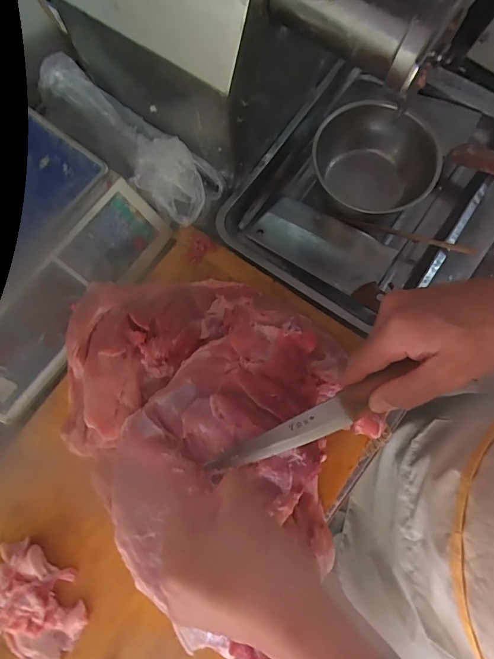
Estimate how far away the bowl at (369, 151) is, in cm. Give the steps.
Endpoints: (311, 157), (442, 157)
Real span ~ 18.2 cm
Apparent span = 442 - 311 = 131 px
Focal length ~ 400 px
Depth = focal length * real span / apparent span = 400 * 18.2 / 131 = 55.6 cm
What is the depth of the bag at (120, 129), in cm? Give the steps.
Endpoints: (40, 65), (208, 209)
Real span ~ 28.5 cm
Apparent span = sqrt((208 - 40)**2 + (209 - 65)**2) = 221 px
Depth = focal length * real span / apparent span = 400 * 28.5 / 221 = 51.6 cm
